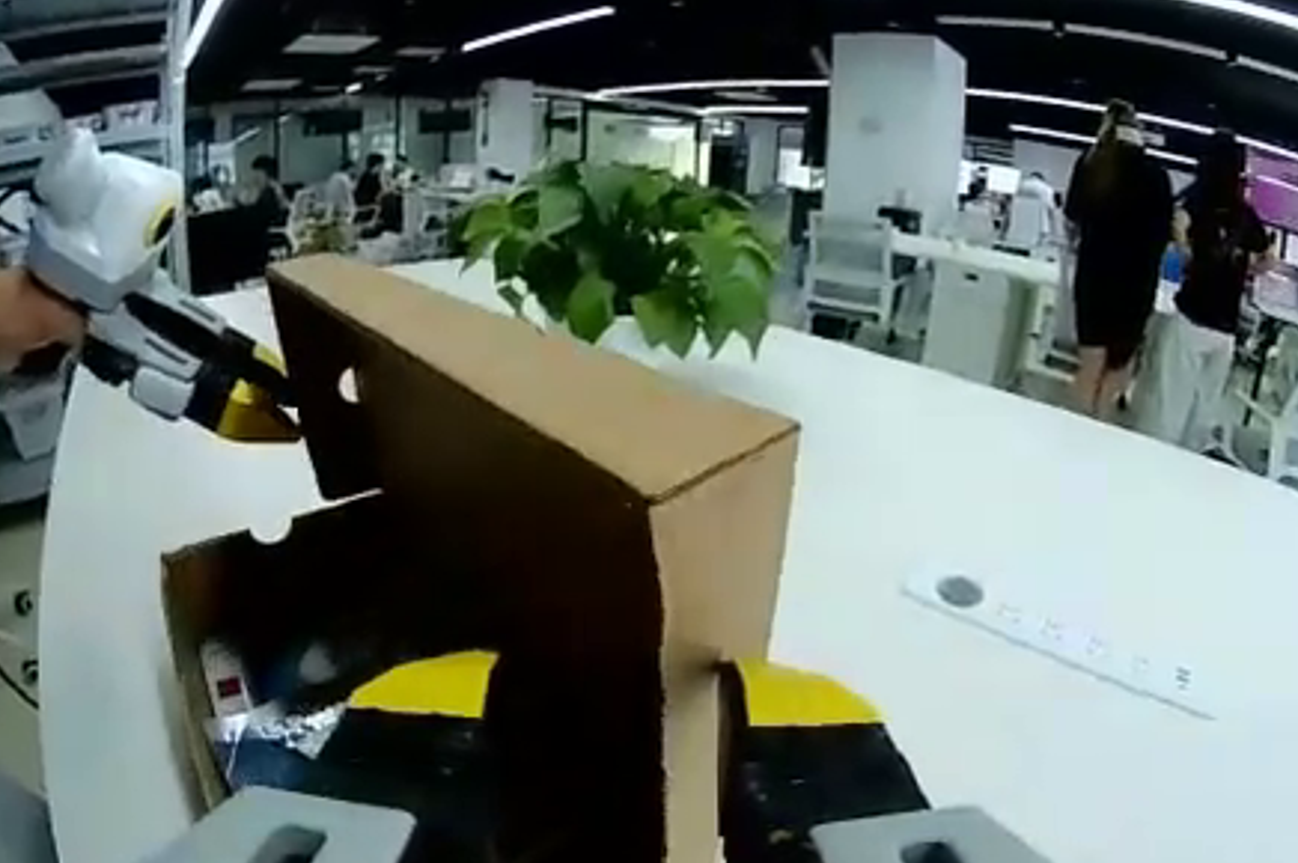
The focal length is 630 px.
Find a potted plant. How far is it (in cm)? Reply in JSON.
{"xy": [599, 239], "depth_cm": 62.7}
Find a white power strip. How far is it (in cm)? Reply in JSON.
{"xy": [951, 593], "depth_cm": 41.9}
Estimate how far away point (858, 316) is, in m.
3.10
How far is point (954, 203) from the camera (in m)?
4.99
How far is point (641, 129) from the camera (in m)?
5.81
